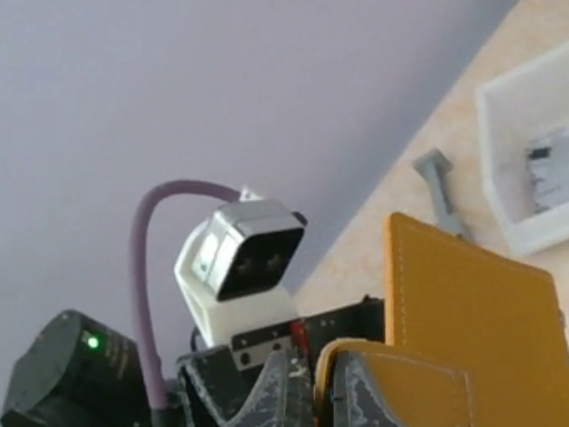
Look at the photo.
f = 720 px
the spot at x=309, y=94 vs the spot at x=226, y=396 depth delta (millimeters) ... 560
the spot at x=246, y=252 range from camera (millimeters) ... 322
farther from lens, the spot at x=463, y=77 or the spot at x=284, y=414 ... spot at x=463, y=77
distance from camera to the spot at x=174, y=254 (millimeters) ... 825
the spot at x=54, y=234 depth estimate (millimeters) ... 755
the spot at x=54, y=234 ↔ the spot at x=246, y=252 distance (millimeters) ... 484
